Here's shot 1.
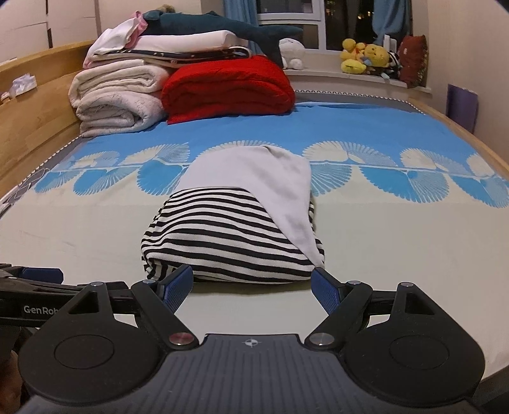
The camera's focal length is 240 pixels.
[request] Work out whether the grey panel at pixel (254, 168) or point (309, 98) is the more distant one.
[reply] Point (309, 98) is the farther one.
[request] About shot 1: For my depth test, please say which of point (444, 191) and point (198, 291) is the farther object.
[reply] The farther one is point (444, 191).
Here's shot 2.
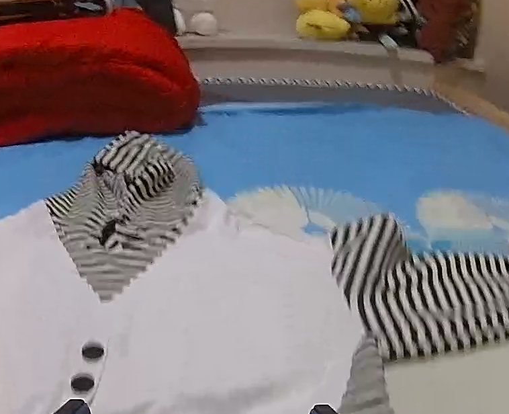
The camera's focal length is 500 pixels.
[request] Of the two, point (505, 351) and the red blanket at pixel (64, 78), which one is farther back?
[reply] The more distant is the red blanket at pixel (64, 78).
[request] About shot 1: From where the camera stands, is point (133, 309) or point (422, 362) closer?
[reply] Point (422, 362) is nearer.
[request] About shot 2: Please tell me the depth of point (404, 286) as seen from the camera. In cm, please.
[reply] Close to 52.4 centimeters.
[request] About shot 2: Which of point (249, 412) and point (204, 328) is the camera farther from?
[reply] That would be point (204, 328).
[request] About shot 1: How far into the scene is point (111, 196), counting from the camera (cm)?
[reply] Looks like 54.1 centimeters.
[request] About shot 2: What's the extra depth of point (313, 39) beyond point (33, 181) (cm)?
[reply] Around 67.5 centimeters, I think.
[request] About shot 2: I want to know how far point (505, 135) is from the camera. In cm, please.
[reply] Somewhere near 112.9 centimeters.
